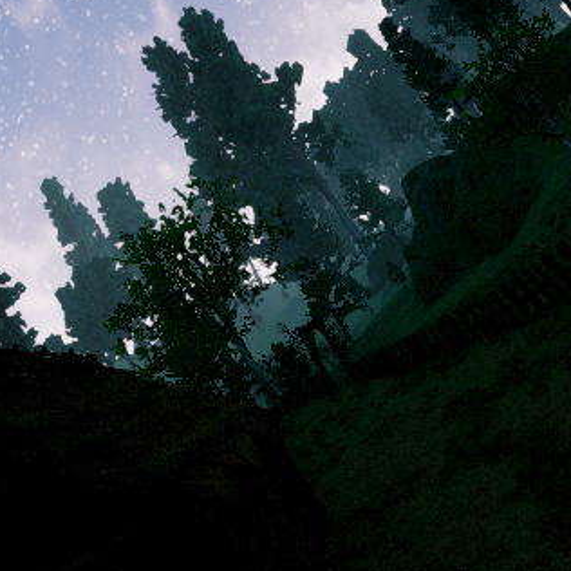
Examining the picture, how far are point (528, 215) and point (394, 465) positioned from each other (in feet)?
99.7

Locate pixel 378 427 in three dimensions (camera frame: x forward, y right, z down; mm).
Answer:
(21939, 3233, 4905)

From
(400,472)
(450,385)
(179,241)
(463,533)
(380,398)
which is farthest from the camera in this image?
(179,241)

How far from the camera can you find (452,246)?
160ft

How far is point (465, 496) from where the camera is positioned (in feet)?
44.9

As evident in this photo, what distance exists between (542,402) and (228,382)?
51935 mm

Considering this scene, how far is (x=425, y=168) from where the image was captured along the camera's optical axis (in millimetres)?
65343

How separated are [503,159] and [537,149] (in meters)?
4.32

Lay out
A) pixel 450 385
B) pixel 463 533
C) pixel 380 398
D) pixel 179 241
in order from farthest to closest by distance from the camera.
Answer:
pixel 179 241, pixel 380 398, pixel 450 385, pixel 463 533

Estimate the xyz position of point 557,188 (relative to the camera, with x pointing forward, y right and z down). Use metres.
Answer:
(40.01, 17.89, -6.71)

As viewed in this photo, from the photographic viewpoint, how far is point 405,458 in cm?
1863

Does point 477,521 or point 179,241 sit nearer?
point 477,521

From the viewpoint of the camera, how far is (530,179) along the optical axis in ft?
156

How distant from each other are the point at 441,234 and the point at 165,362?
29.6m

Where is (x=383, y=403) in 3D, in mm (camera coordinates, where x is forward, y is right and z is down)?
(23079, 3623, 4296)

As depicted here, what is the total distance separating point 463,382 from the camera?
18.9 m

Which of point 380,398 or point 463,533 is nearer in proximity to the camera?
point 463,533

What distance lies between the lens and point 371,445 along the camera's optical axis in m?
21.0

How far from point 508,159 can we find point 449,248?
36.8ft

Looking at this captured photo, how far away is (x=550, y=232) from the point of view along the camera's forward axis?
3476 centimetres

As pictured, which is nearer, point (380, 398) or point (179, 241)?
point (380, 398)

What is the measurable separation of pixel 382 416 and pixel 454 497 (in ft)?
27.3

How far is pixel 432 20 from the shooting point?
250ft
